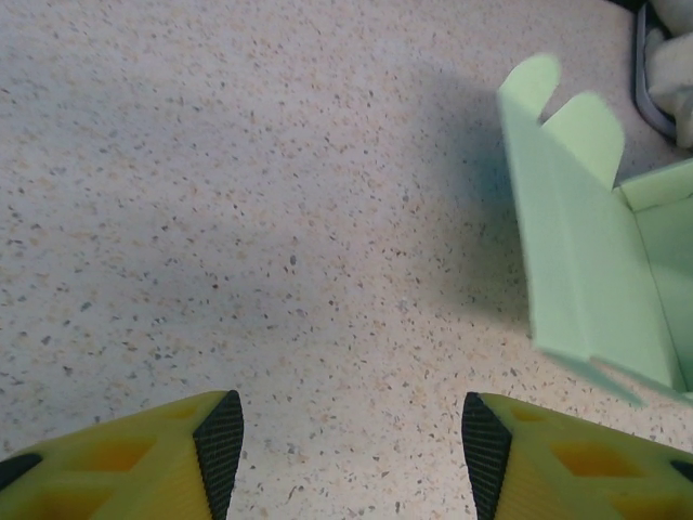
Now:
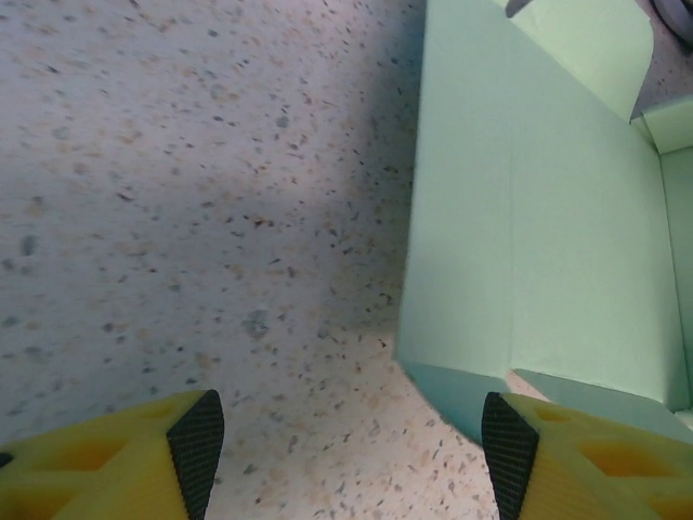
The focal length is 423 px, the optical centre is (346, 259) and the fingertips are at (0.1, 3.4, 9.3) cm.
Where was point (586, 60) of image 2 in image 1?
[584, 150]
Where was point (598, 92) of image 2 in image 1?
[593, 172]
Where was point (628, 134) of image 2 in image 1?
[613, 200]
